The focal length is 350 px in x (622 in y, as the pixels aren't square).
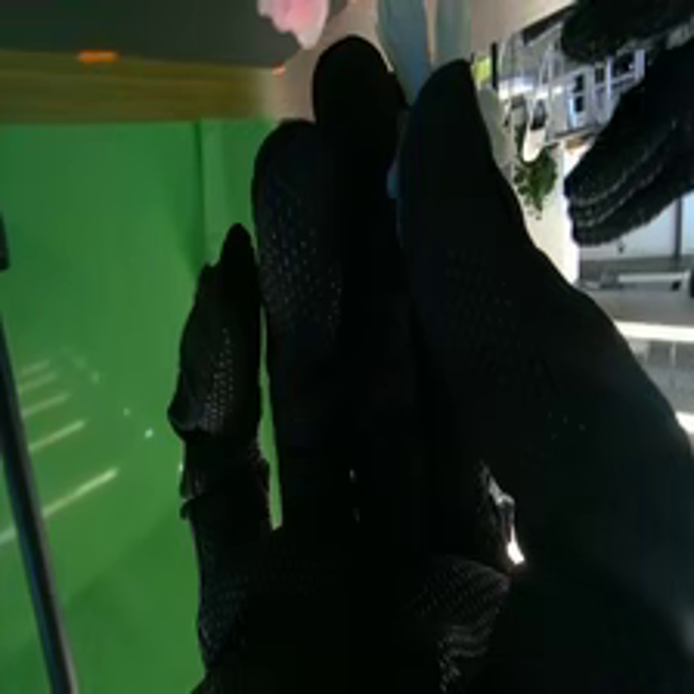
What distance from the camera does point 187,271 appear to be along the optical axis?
1.156 metres

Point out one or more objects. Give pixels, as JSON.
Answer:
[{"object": "pink flower", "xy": [292, 13]}]
